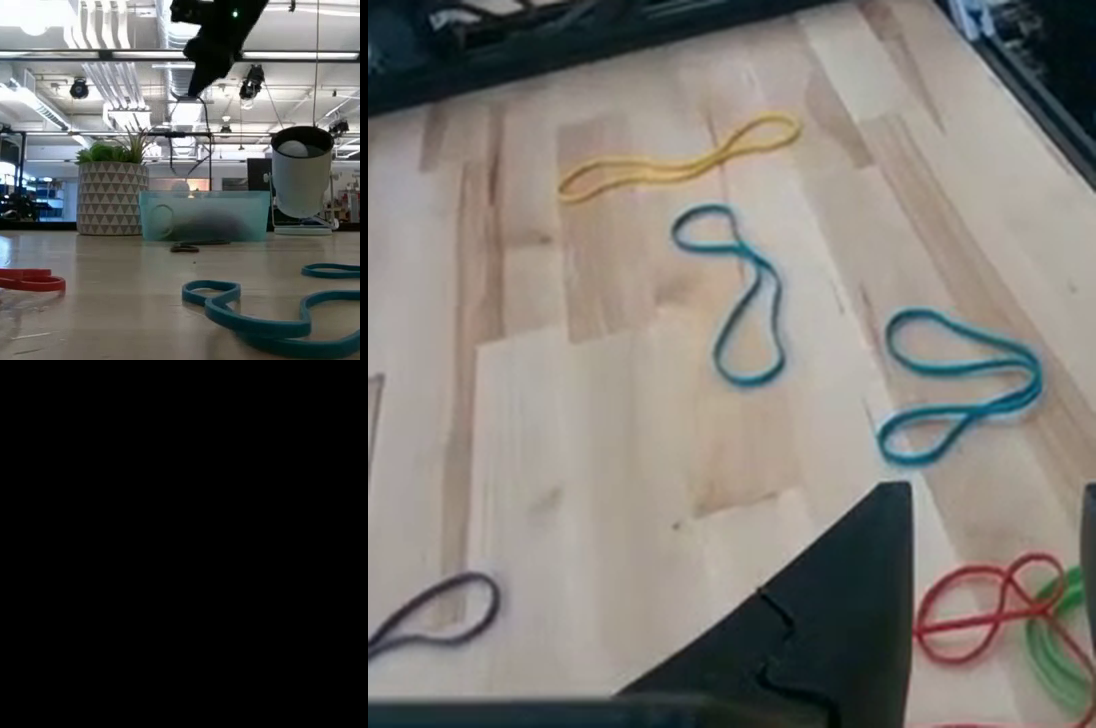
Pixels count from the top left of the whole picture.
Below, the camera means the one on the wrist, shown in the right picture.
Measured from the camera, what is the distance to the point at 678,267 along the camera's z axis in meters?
0.465

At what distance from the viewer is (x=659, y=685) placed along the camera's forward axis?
6.4 centimetres

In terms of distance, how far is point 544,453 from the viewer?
1.295 ft

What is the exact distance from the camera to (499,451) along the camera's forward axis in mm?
403

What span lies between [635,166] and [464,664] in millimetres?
310

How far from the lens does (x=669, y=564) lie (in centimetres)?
33.7

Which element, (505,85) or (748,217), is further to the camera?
(505,85)

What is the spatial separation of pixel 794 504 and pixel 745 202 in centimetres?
20.8

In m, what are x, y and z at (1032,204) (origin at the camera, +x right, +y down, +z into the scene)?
(0.153, -0.082, 0.430)

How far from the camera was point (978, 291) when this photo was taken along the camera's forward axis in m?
0.397

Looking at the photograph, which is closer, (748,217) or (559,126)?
(748,217)

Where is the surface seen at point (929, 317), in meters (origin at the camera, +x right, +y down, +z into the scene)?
(0.090, -0.021, 0.392)

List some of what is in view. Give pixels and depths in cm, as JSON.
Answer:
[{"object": "pale wood-grain worktop", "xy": [455, 280], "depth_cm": 50.3}]

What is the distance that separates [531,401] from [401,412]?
2.41 inches

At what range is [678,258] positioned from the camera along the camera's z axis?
46.9 centimetres

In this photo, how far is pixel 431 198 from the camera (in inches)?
22.38

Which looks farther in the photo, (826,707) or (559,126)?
(559,126)

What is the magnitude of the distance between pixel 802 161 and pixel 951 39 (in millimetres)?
158
